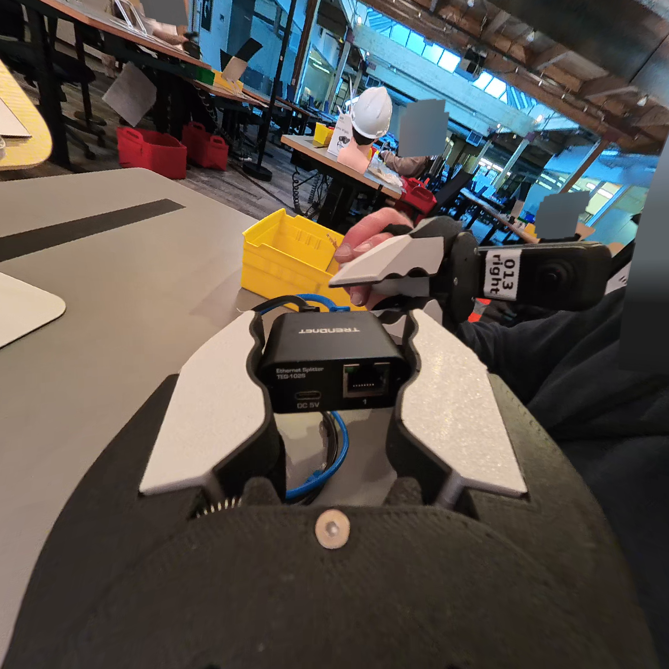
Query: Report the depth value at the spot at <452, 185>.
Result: The camera is 235.0 cm from the spot at <452, 185>.
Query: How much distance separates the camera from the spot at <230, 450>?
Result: About 6.6 cm.
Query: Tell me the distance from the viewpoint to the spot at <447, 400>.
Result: Around 7.9 cm.
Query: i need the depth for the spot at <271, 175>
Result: The depth is 361.6 cm.
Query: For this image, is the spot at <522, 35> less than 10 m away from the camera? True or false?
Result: true
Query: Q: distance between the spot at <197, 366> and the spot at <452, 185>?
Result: 278.4 cm or so.
